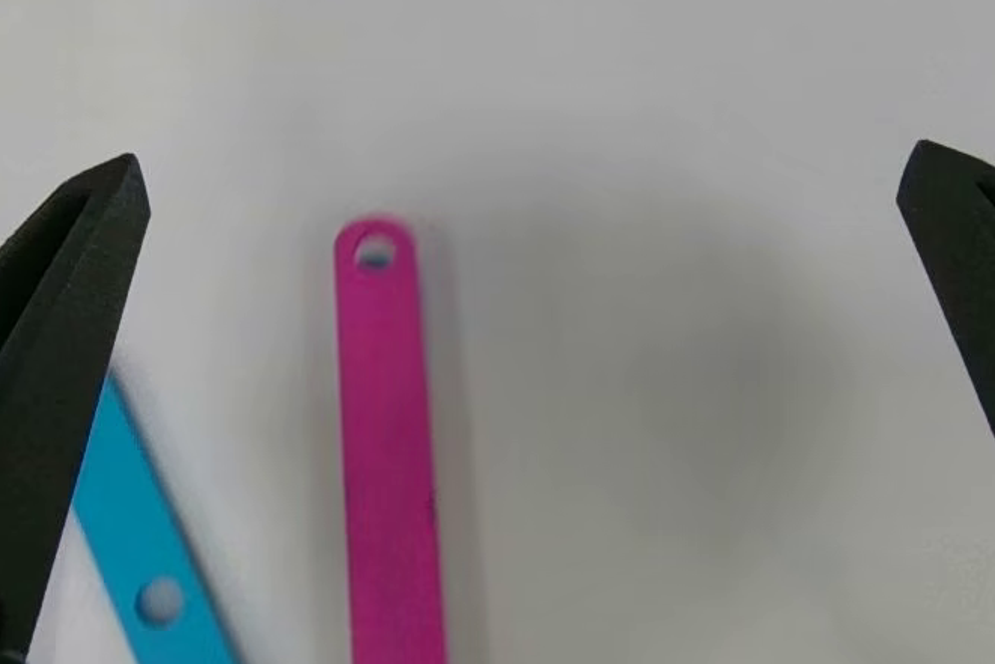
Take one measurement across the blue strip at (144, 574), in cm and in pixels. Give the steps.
Actual span ≈ 1.8 cm
Edges: (107, 591), (190, 555)
Span in pixels = √((190 - 107)² + (591 - 555)²) = 90 px
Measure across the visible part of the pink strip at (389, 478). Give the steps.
Actual span ≈ 1.9 cm
Edges: (345, 481), (432, 477)
Span in pixels = √((432 - 345)² + (481 - 477)²) = 87 px
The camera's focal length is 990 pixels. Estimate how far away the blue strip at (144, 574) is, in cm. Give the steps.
Distance from the camera = focal length · actual span / span in pixels = 990 · 1.8 / 90 = 19.8 cm
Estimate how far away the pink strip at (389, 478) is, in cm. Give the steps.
Distance from the camera = focal length · actual span / span in pixels = 990 · 1.9 / 87 = 21.6 cm
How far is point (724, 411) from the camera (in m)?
0.230
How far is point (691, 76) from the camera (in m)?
0.264
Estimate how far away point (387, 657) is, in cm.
19.9
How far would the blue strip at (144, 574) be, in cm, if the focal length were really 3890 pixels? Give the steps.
Distance from the camera = focal length · actual span / span in pixels = 3890 · 1.8 / 90 = 77.8 cm
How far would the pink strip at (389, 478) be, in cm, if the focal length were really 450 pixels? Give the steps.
Distance from the camera = focal length · actual span / span in pixels = 450 · 1.9 / 87 = 9.8 cm
